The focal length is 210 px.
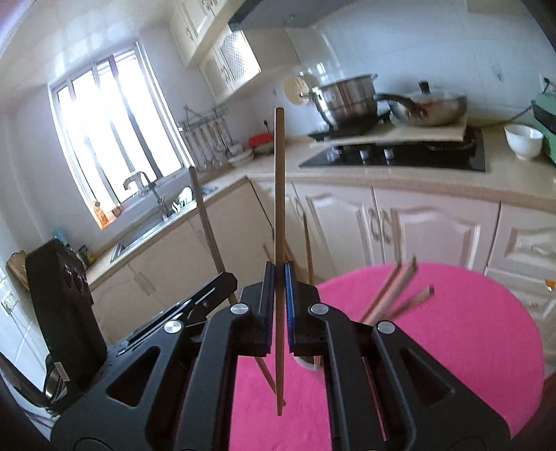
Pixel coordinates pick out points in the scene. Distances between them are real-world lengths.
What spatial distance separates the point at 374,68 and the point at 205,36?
1.05m

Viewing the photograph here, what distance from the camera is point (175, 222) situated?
1.02 meters

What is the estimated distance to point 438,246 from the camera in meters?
0.51

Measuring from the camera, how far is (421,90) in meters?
0.53

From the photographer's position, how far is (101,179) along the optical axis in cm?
122.2

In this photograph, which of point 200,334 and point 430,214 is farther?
point 430,214

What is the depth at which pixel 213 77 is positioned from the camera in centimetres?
136.6

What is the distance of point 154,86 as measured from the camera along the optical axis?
130.0 cm

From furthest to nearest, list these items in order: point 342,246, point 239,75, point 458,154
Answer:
point 239,75, point 342,246, point 458,154

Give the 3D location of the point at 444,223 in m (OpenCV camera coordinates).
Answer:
(0.458, 0.026, 0.461)

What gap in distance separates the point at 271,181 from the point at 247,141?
2.768 feet

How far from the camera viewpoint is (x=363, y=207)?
0.69m

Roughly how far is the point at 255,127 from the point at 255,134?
5.7 cm

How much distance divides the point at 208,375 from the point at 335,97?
2.853 feet

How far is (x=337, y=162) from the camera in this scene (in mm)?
806

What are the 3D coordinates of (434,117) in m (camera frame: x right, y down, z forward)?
(0.465, -0.290, 0.468)

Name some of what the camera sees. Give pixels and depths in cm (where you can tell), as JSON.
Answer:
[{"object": "stove", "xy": [399, 156], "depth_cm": 62.1}, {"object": "round pink table", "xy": [469, 329]}, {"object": "lighter chopstick", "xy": [279, 194], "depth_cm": 11.7}]

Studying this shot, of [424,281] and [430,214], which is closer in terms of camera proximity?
[424,281]
